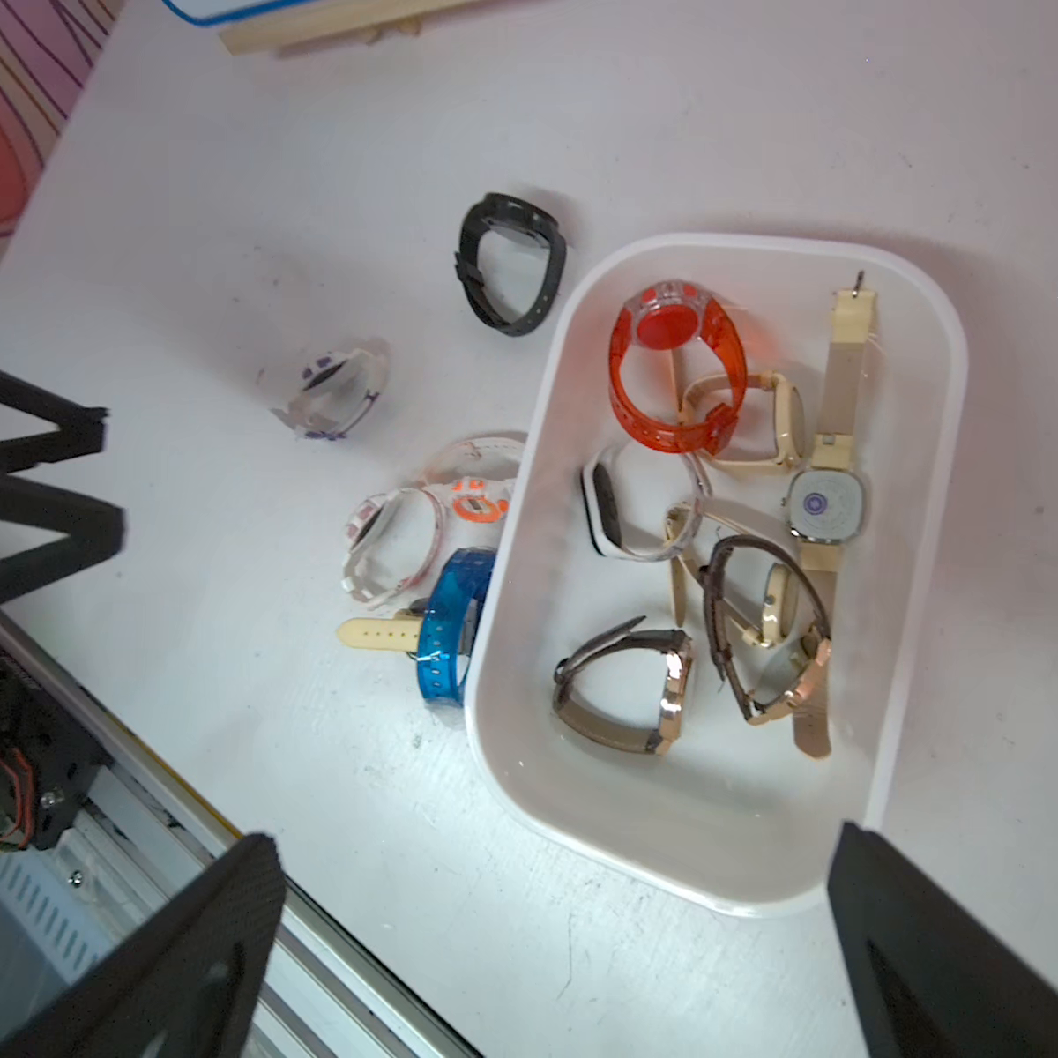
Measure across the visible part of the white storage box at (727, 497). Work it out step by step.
Actual span ~ 24.9 cm
Endpoints: (649, 881), (780, 239)
Apparent span = sqrt((780 - 649)**2 + (881 - 239)**2) = 655 px
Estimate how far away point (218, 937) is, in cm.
7.4
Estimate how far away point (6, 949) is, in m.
0.380
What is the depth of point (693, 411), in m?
0.309
